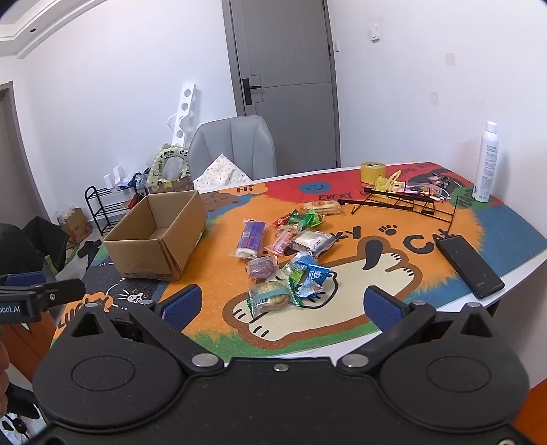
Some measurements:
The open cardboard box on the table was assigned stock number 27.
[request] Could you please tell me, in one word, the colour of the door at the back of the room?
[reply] Grey
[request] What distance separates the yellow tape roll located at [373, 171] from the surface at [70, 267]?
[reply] 101.1 inches
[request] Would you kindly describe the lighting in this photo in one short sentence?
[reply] The room is brightly and evenly lit.
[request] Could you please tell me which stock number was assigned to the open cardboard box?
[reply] Stock number 27
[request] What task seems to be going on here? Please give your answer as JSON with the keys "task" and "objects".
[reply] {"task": "sorting or packing small packets on a table, possibly into the open box", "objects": ["small wrapped packets", "open cardboard box"]}
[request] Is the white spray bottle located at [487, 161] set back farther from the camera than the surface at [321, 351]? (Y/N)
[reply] Y
